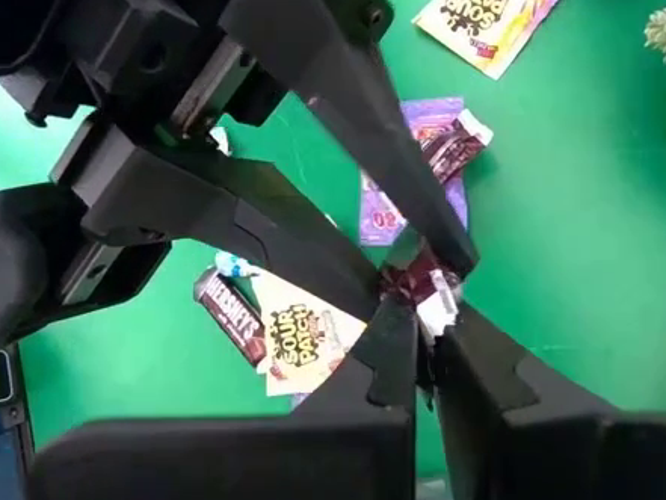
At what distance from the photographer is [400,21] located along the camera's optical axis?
342mm

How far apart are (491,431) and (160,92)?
0.11 meters

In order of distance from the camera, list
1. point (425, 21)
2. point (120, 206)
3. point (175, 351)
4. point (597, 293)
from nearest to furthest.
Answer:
point (120, 206) < point (597, 293) < point (425, 21) < point (175, 351)

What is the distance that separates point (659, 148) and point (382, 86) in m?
0.22

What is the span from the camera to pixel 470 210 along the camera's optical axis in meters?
0.31

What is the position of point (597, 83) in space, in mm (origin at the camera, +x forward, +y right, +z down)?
(285, 161, -101)

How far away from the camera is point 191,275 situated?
383 mm

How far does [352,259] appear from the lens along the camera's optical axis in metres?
0.13

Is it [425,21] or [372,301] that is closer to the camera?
[372,301]

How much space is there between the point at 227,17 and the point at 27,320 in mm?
103

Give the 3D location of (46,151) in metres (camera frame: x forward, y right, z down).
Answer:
(0.465, -0.260, -0.090)

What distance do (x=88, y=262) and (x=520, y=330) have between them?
231 mm

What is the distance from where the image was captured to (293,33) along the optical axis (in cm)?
10.6

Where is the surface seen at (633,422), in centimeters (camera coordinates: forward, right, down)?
(3.5, 2.3, 1.3)

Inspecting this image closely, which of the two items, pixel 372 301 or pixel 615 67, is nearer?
pixel 372 301

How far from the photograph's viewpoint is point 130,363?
395 mm

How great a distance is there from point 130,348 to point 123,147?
0.32 m

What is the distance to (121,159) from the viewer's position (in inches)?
4.57

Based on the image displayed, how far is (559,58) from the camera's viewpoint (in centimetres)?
29.5

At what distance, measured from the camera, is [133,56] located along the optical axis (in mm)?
116

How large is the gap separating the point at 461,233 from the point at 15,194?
0.383 feet

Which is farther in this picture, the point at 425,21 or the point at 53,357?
the point at 53,357

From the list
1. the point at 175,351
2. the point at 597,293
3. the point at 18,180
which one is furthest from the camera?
the point at 18,180
